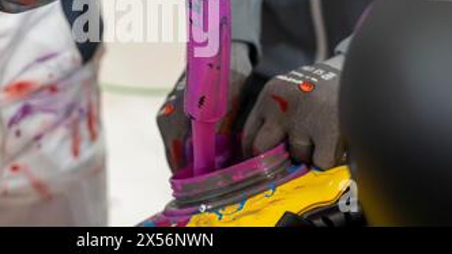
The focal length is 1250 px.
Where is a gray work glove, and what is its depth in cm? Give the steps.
Pixel: (183, 124)
Endpoints: (165, 152), (248, 48)
Span in pixels = √((248 − 165)² + (152 − 48)²) = 133 px
Actual span ≈ 13.5 cm
Distance from the camera = focal length × actual span / span in pixels = 1250 × 13.5 / 133 = 126.9 cm
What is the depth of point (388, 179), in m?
0.943
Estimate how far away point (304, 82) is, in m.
1.196
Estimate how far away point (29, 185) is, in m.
1.599
